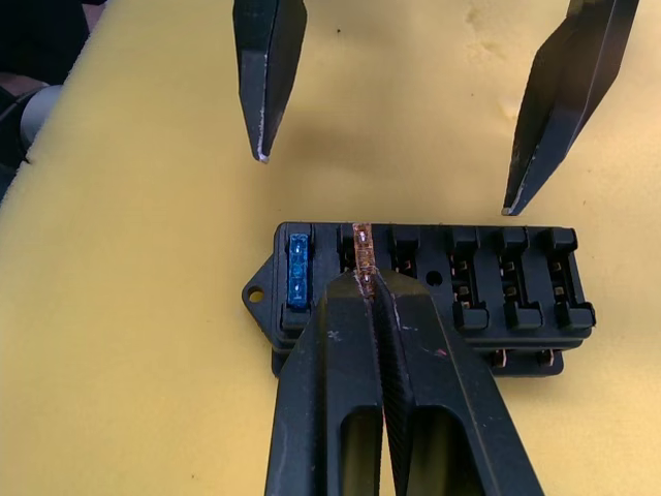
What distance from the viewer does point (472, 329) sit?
0.114 metres

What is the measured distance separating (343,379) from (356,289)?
2.4cm

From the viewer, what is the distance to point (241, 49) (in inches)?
4.25

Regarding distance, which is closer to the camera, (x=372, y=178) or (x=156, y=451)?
(x=156, y=451)

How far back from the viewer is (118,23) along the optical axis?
17.9cm

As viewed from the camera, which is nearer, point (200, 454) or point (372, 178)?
point (200, 454)

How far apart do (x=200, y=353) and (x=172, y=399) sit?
0.015m

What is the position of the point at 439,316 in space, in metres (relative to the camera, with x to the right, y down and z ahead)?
(0.019, 0.012, 0.072)

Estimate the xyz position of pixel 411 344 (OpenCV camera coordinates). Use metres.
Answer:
(0.013, 0.016, 0.066)

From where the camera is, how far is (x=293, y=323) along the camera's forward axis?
4.41 inches

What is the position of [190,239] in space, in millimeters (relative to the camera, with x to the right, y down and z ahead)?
(-48, -3, 140)

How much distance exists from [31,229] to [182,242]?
0.173ft

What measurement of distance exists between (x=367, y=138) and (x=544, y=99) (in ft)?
0.226

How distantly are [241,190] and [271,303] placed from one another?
46 millimetres

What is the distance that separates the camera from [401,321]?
0.071 metres

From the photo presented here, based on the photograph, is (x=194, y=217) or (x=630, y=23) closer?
(x=630, y=23)

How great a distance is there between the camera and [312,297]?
4.61 inches

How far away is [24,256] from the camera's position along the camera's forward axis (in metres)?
0.136

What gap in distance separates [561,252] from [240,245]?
0.336ft

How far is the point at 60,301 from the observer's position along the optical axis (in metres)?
0.130

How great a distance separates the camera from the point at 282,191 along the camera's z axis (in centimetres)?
15.0
